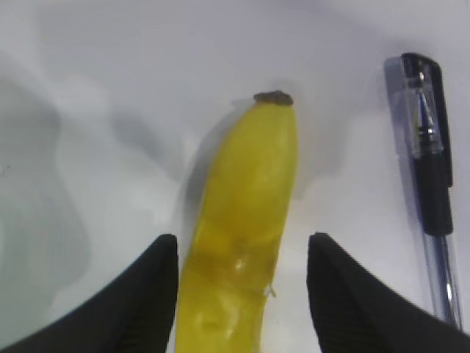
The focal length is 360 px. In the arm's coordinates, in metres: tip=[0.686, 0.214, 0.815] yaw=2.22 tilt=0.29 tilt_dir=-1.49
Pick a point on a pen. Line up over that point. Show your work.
Pen: at (429, 191)
Where the gripper would land: (245, 252)
Error right in the picture: about 0.064 m
Error up in the picture: about 0.018 m
Picture right, in the arm's axes = (cos(yaw), sin(yaw)) = (cos(2.22), sin(2.22)) = (-0.605, 0.797)
Picture up, in the arm's axes = (-sin(yaw), cos(yaw)) = (-0.797, -0.605)
Move = error right * picture right + error up * picture up = 0.064 * (-0.605, 0.797) + 0.018 * (-0.797, -0.605) = (-0.053, 0.040) m
Goal = tip + move = (0.686, 0.214) + (-0.053, 0.040) = (0.633, 0.254) m
Length of the move = sqrt((-0.053)^2 + 0.040^2) = 0.066 m
Already lined up (within 0.02 m)? 0.066 >= 0.02, so no
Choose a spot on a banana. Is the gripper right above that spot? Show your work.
Banana: at (246, 221)
Where the gripper would land: (245, 252)
Error right in the picture: about -0.001 m
Error up in the picture: about 0.011 m
Picture right, in the arm's axes = (cos(yaw), sin(yaw)) = (cos(2.22), sin(2.22)) = (-0.605, 0.797)
Picture up, in the arm's axes = (-sin(yaw), cos(yaw)) = (-0.797, -0.605)
Move = error right * picture right + error up * picture up = -0.001 * (-0.605, 0.797) + 0.011 * (-0.797, -0.605) = (-0.008, -0.007) m
Goal = tip + move = (0.686, 0.214) + (-0.008, -0.007) = (0.678, 0.207) m
Length of the move = sqrt((-0.008)^2 + (-0.007)^2) = 0.011 m
Lined up (within 0.02 m)? 0.011 < 0.02, so yes
